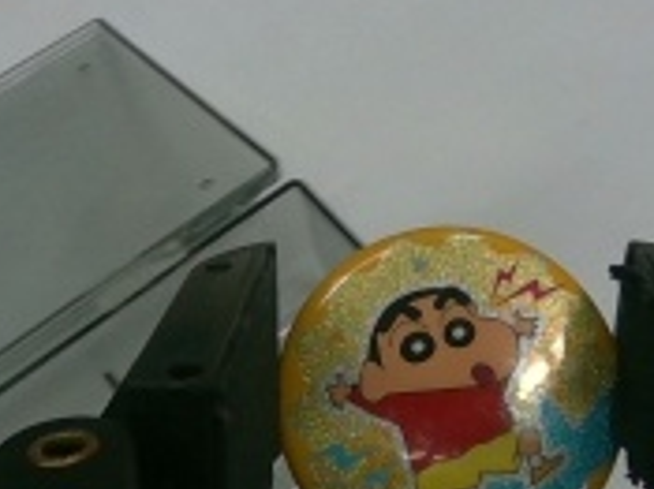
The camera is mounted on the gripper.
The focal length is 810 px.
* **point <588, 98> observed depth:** 9.8 inches
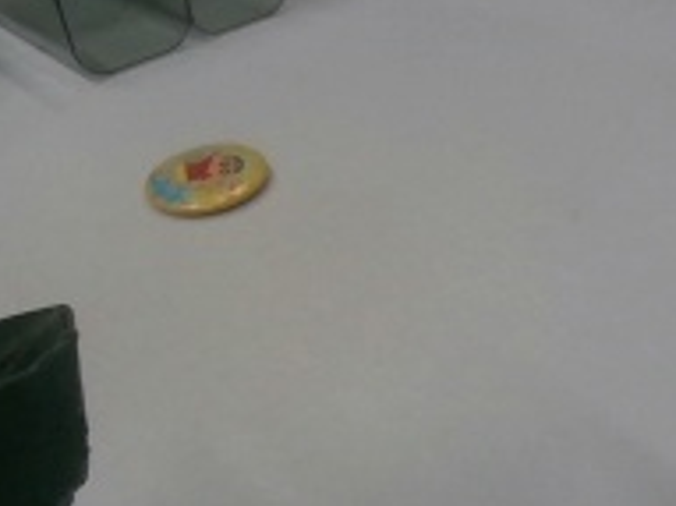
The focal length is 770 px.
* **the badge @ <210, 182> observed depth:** 10.8 inches
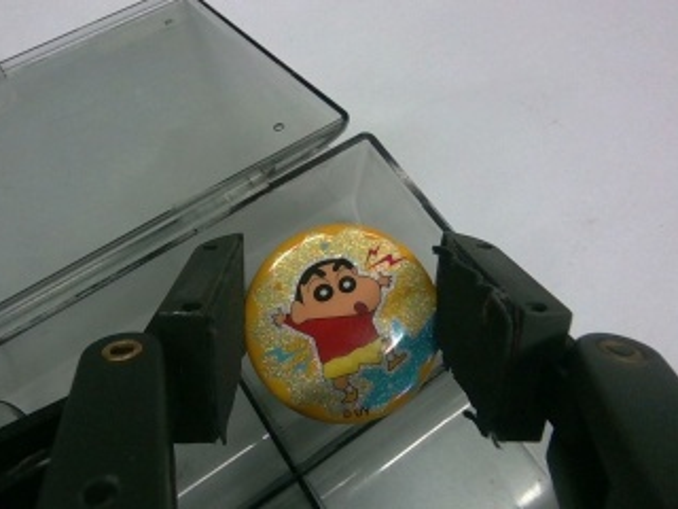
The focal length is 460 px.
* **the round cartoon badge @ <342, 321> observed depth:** 3.5 inches
